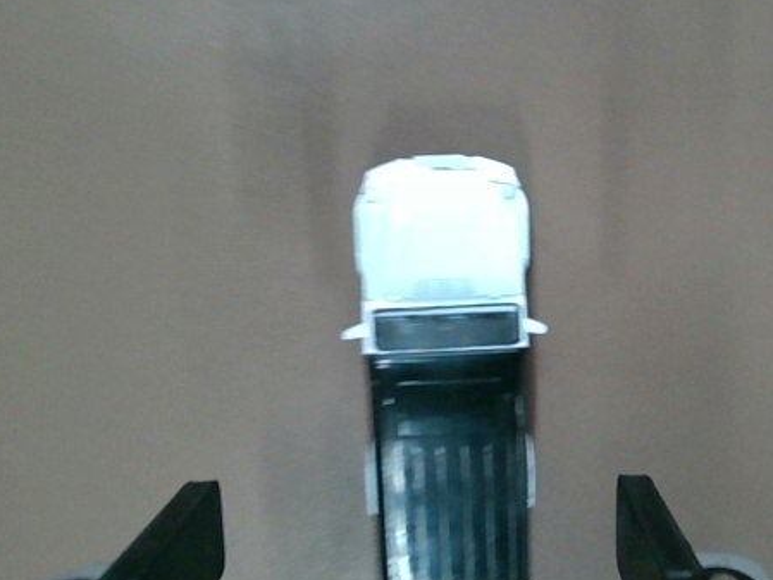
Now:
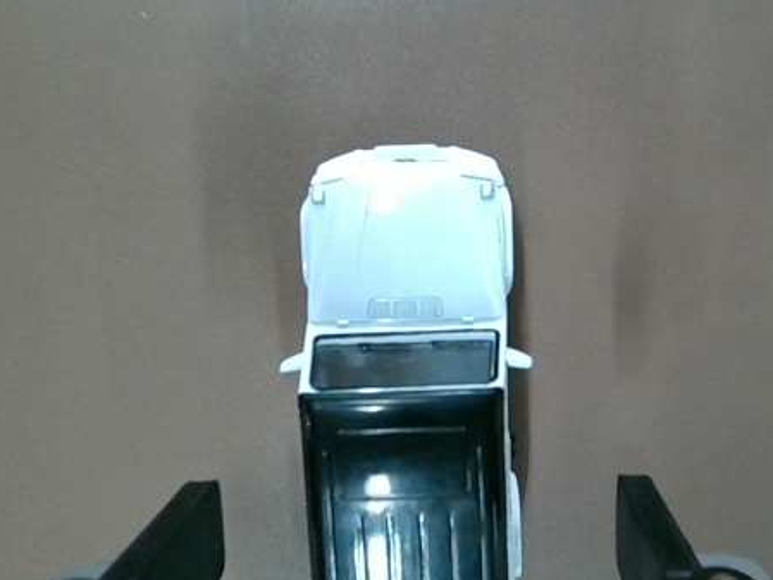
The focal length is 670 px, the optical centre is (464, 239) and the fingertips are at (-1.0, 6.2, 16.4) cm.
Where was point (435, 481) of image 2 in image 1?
[472, 421]
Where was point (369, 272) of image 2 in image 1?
[415, 259]
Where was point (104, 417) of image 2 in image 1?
[178, 386]
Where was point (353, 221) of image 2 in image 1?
[402, 217]
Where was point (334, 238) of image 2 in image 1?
[387, 231]
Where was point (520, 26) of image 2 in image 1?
[524, 52]
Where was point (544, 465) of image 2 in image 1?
[548, 420]
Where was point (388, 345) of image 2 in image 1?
[431, 316]
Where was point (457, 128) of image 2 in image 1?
[472, 134]
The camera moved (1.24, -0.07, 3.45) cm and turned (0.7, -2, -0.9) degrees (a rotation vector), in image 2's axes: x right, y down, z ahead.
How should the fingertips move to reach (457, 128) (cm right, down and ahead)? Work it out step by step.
In image 1: (472, 134)
Lens distortion: small
Without the rotation = (472, 134) rotated by (-0.7, 2, 0.9) degrees = (497, 143)
Shift in x = 497 - 457 = 40 px
Pixels from centre = 497 - 464 = 33 px
Depth = (focal length * move right - pixels from centre * move ahead) / shift = (670 * 1.24 - 33 * 3.45) / 40 = (830.8 - 113.85) / 40 = 716.95 / 40 = 17.9 cm
Right of the camera = (x - centre x) * depth / focal length = (457 - 464) * 17.9 / 670 = -0.2 cm
Down from the camera = (y - centre y) * depth / focal length = (128 - 239) * 17.9 / 670 = -3.0 cm
From the fingertips = (right, down, depth) - fingertips = (-0.2, -3.0, 17.9) - (-1.0, 6.2, 16.4) = (0.8, -9.2, 1.5) cm
If I closed now, would that point be between the fingertips? no
